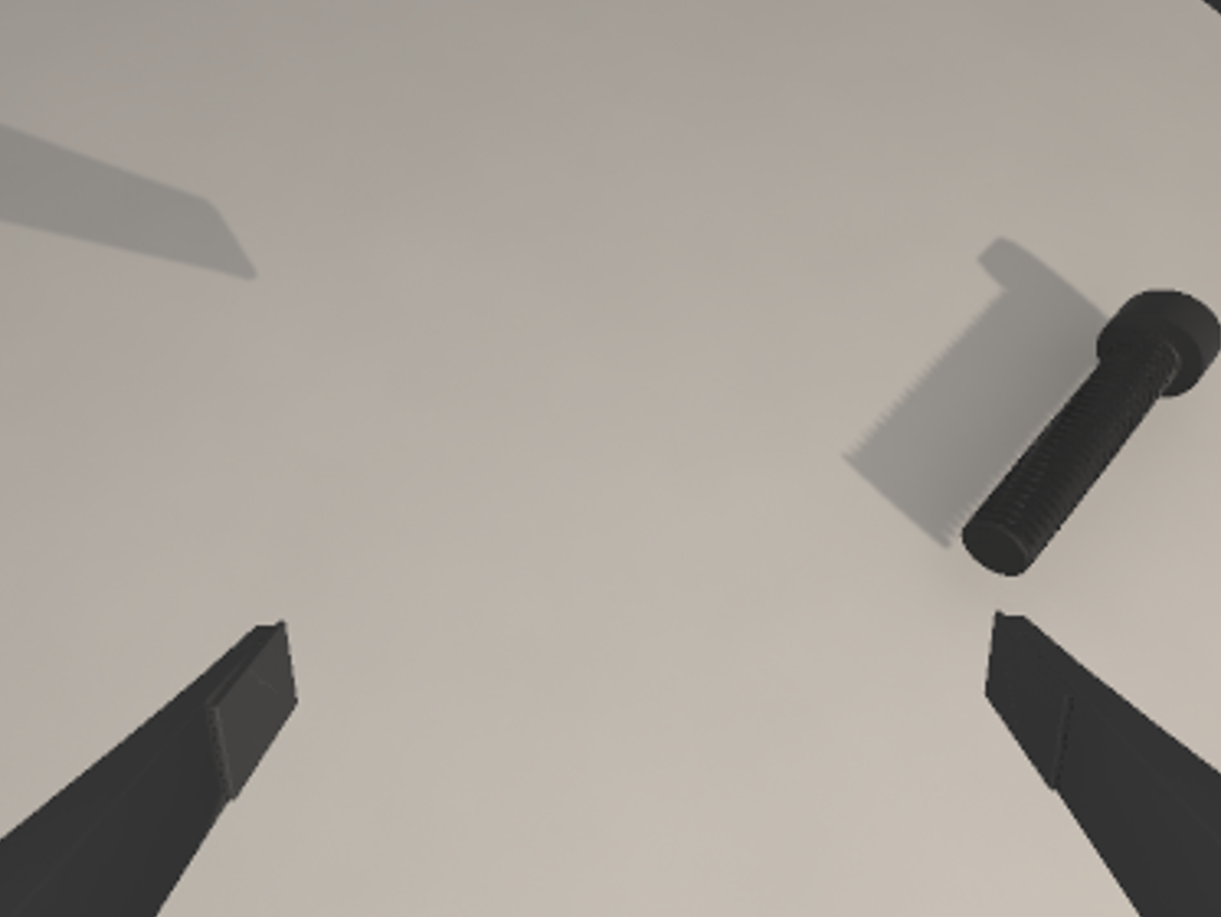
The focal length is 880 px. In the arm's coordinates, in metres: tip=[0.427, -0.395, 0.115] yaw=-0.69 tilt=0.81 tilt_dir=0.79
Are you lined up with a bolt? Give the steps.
Bolt: pixel (1094, 424)
Going straight down, the gripper lands at: (604, 777)
Gap right in the picture ≈ 0.135 m
Gap up in the picture ≈ 0.091 m
Picture right, in the arm's axes = (cos(yaw), sin(yaw)) = (cos(-0.69), sin(-0.69)) = (0.771, -0.637)
Picture up, in the arm's axes = (-sin(yaw), cos(yaw)) = (0.637, 0.771)
Move = gap right × picture right + gap up × picture up = 0.135 × (0.771, -0.637) + 0.091 × (0.637, 0.771) = (0.162, -0.016) m
Goal = tip + move = (0.427, -0.395) + (0.162, -0.016) = (0.589, -0.411) m
Length of the move = √(0.162² + (-0.016)²) = 0.163 m
Lined up (within 0.02 m)? 0.163 ≥ 0.02, so no
